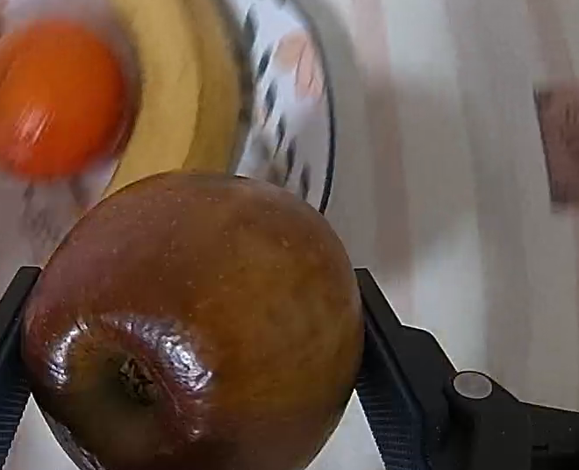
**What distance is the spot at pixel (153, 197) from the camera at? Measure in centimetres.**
9.1cm.

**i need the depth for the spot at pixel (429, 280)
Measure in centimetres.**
20.0cm.

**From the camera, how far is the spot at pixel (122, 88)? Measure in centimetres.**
18.6cm.

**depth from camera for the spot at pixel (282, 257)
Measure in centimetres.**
8.5cm.

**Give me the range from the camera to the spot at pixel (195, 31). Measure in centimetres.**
17.9cm.

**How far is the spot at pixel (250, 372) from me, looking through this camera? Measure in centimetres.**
7.8cm.

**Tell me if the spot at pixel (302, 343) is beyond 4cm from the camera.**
Yes.

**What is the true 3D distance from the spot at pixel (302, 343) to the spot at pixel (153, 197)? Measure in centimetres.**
3.5cm.

